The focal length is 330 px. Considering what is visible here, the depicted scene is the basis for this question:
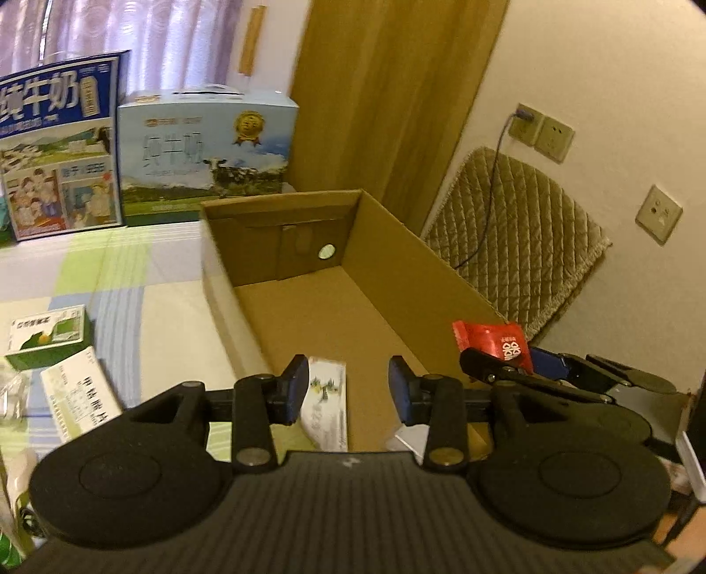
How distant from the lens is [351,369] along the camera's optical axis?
1.208ft

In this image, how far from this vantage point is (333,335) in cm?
39.9

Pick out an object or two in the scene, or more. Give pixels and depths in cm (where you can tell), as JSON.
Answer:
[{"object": "white ointment box", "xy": [325, 404]}, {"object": "green box", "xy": [49, 338]}, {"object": "table", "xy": [155, 309], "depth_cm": 34.9}, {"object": "open carton", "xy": [438, 265], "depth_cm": 34.2}]

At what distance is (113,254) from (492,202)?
2.522ft

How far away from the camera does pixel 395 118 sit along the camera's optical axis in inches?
27.44

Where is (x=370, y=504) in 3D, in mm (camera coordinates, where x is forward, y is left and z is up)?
(48, -3, -38)

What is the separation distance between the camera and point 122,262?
15.20 inches

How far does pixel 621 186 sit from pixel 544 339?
405 millimetres

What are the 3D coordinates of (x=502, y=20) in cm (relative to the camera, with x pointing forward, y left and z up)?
(59.5, -39.9, 69.1)

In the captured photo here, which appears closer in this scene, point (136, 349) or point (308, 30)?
point (136, 349)

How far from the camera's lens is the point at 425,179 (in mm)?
883

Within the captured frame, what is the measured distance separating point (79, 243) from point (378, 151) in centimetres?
65.8

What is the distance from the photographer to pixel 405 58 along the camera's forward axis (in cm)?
59.4

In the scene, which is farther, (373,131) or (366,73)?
(373,131)

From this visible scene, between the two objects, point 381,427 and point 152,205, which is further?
point 152,205

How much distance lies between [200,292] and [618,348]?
0.793 m

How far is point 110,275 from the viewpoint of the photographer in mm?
361

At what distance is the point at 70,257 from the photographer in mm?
357
